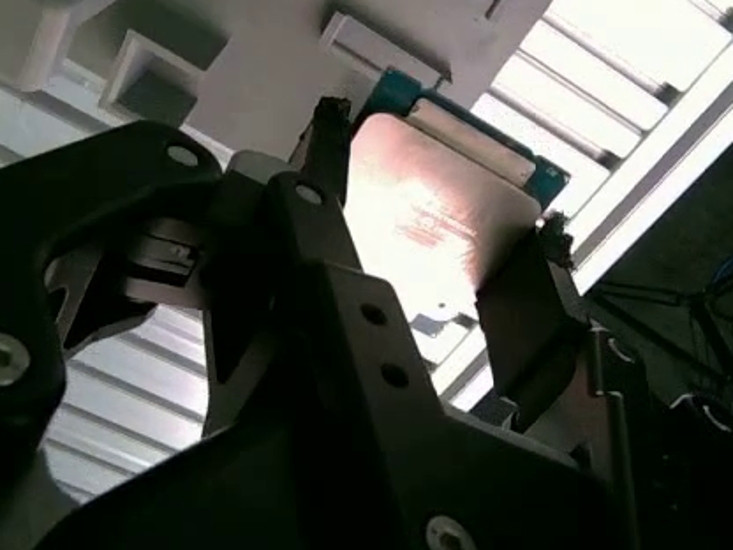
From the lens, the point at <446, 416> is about 78 mm away.
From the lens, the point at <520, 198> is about 144 mm away.
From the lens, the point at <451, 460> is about 72 mm away.
